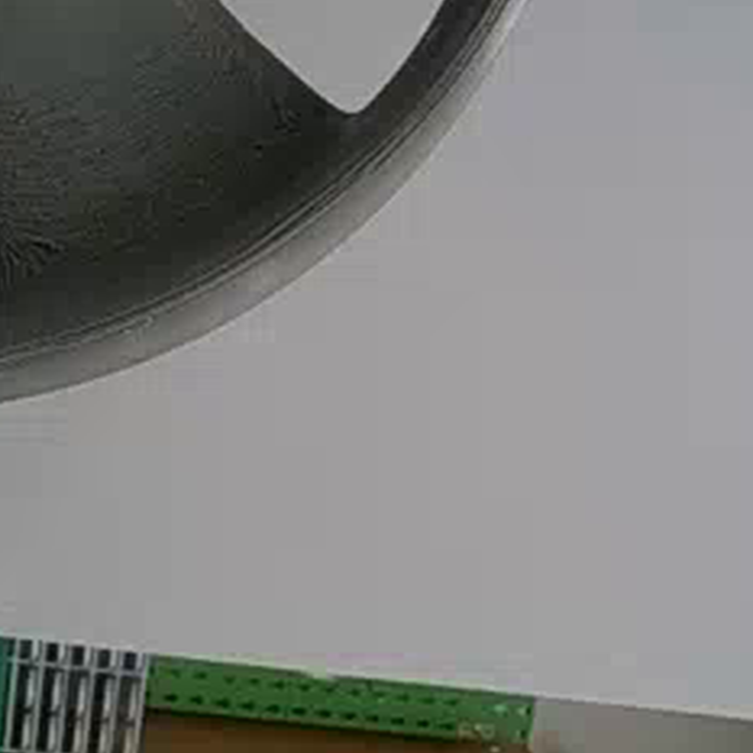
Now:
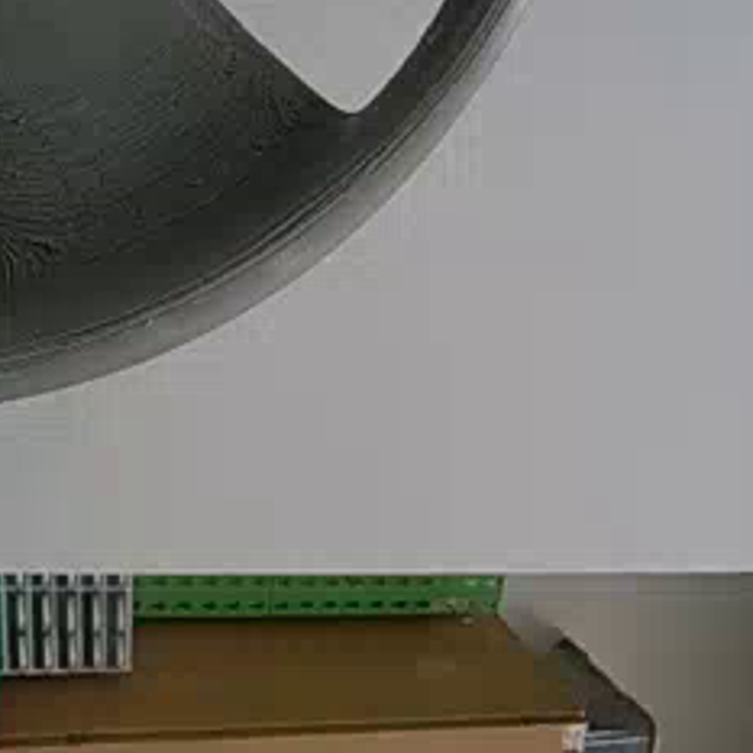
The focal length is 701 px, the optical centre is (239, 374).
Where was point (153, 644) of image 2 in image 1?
[159, 738]
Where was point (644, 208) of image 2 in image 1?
[751, 332]
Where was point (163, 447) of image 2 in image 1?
[246, 527]
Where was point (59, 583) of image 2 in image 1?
[74, 661]
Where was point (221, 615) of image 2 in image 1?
[234, 715]
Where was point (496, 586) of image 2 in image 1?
[525, 714]
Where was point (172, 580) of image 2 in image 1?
[189, 671]
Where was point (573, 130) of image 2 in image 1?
[683, 250]
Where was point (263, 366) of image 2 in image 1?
[356, 454]
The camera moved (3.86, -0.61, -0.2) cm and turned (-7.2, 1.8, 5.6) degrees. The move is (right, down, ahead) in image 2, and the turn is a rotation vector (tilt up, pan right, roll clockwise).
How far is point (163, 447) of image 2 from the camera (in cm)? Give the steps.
Match in image 1: (246, 527)
Lens distortion: small
With the camera's turn undone = (246, 527) rotated by (7.2, -1.8, -5.6) degrees = (234, 437)
Shift in x = 234 − 163 = 71 px
Pixels from centre = 234 − 239 = -5 px
Depth = (focal length × move right − pixels from centre × move ahead) ÷ shift = (701 × 3.86 − (-5) × (-0.2)) ÷ 71 = (2705.86 − 1) ÷ 71 = 2704.86 ÷ 71 = 38.1 cm
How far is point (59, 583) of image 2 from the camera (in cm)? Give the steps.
Match in image 1: (74, 661)
Lens distortion: small
With the camera's turn undone = (74, 661) rotated by (7.2, -1.8, -5.6) degrees = (82, 579)
Shift in x = 82 − 59 = 23 px
Pixels from centre = 82 − 239 = -157 px
Depth = (focal length × move right − pixels from centre × move ahead) ÷ shift = (701 × 3.86 − (-157) × (-0.2)) ÷ 23 = (2705.86 − 31.4) ÷ 23 = 2674.46 ÷ 23 = 116.3 cm
